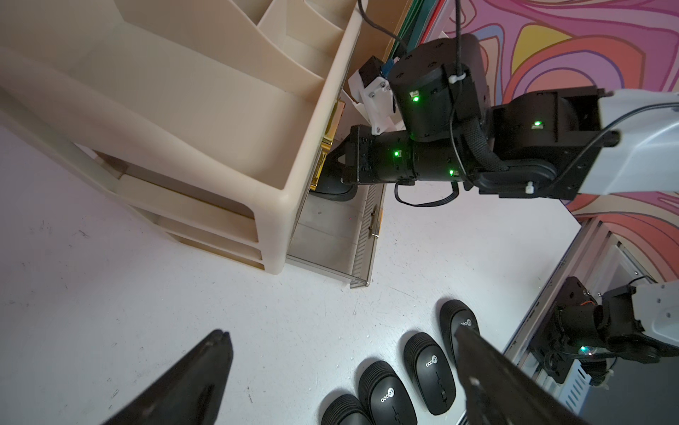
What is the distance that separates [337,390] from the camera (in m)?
0.32

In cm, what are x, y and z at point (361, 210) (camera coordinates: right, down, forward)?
(3.9, 0.2, 42.0)

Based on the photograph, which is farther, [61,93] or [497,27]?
[497,27]

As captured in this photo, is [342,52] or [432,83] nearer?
[342,52]

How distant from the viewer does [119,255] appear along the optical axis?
12.06 inches

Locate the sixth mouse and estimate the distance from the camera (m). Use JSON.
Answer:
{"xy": [333, 190], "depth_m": 0.370}

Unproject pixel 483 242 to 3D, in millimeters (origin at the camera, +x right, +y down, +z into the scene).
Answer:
(283, 61, 469)

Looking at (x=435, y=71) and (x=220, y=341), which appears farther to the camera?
(x=435, y=71)

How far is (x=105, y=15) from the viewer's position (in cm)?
14.4

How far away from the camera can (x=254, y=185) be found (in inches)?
4.43

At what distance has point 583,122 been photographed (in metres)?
0.19

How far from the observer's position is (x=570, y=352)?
0.41 m

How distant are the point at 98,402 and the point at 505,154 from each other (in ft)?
1.56

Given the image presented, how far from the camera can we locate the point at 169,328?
0.970 ft

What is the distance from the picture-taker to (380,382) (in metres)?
0.31

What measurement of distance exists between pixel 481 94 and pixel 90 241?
46.4 centimetres

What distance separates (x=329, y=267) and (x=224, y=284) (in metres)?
0.15
